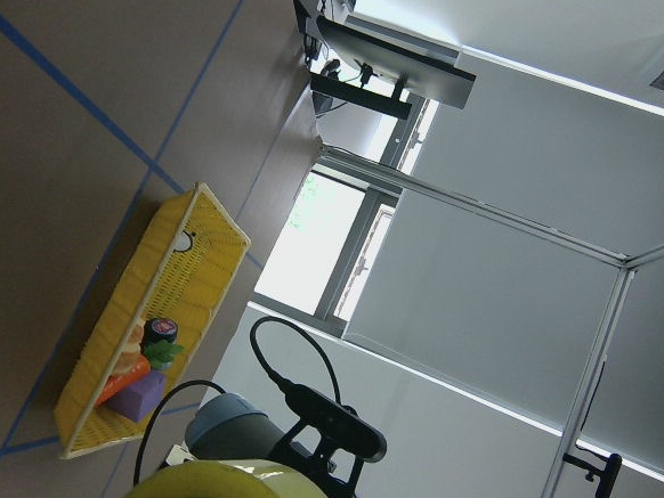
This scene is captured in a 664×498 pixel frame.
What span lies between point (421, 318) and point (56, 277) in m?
2.34

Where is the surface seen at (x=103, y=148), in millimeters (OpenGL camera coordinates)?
(-253, 111, -589)

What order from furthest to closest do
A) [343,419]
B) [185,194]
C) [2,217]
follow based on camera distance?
[185,194] → [2,217] → [343,419]

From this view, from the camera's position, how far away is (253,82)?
0.91 metres

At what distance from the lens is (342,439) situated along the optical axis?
0.40 metres

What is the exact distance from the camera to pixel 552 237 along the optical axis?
1477 mm

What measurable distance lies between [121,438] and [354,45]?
81.9cm

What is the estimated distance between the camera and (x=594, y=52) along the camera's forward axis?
260.8cm

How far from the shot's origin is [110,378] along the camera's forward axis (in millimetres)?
748

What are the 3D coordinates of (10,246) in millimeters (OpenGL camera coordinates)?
(-308, 2, -510)

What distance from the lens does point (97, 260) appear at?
662 millimetres

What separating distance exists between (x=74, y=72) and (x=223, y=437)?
1.217ft

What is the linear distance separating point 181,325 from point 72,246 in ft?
1.22

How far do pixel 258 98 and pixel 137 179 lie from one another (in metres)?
0.35

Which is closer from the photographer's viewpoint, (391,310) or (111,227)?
(111,227)

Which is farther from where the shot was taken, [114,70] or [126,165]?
[126,165]

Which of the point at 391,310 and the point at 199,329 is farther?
the point at 391,310

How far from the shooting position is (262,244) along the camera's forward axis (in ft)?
4.44

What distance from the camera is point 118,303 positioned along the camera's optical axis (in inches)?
27.64

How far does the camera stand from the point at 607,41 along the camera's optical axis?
2.50 meters

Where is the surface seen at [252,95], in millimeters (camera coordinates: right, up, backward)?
(-137, 266, -921)

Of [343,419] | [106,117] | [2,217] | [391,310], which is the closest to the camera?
[343,419]

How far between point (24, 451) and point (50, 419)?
4.7 cm
